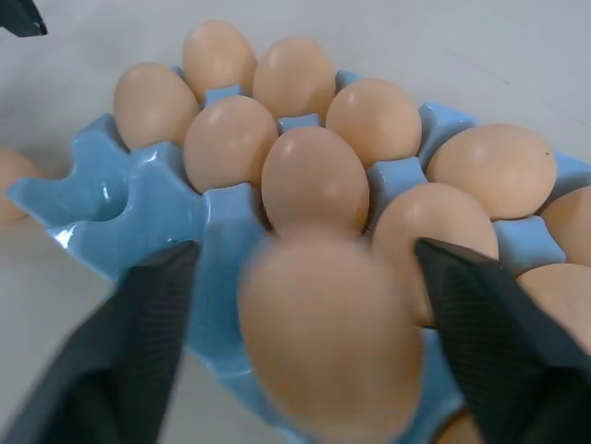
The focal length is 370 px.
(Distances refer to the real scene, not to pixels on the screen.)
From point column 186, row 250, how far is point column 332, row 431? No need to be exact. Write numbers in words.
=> Five centimetres.
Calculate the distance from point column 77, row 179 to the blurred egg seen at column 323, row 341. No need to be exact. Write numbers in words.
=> Fourteen centimetres.
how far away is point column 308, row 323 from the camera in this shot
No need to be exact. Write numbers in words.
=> Eight centimetres.
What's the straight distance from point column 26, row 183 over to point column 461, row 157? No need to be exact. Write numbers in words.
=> Seventeen centimetres.
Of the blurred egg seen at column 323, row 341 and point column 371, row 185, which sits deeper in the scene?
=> Point column 371, row 185.
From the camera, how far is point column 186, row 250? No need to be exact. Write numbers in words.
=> Nine centimetres.
